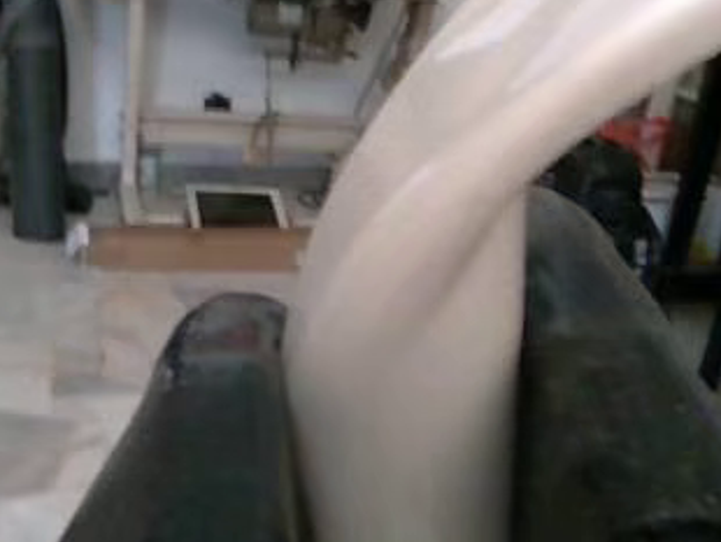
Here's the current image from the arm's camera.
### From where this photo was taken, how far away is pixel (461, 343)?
Pixel (461, 343) appears at a camera distance of 0.069 metres.

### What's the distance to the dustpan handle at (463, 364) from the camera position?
In camera coordinates, the dustpan handle at (463, 364) has a depth of 0.069 metres.

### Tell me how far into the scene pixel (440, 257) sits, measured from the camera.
The range from the camera to pixel (440, 257) is 0.065 metres.

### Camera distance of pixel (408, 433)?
From the viewpoint of this photo, pixel (408, 433) is 0.072 metres away.

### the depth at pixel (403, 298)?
Pixel (403, 298) is at a depth of 0.066 metres.

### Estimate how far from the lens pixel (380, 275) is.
Pixel (380, 275) lies at roughly 0.066 metres from the camera.

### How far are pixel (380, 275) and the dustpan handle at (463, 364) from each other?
The distance separating pixel (380, 275) and the dustpan handle at (463, 364) is roughly 0.010 metres.

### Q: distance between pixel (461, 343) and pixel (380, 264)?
Straight-line distance, pixel (461, 343) to pixel (380, 264): 0.009 metres.

